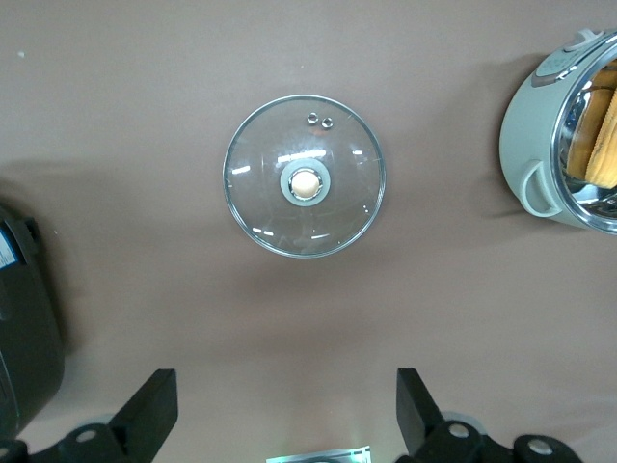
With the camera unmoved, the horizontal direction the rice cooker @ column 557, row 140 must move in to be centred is left.
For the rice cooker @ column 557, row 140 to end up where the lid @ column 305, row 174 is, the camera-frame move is 0.293 meters left, 0.027 meters down and 0.076 meters forward.
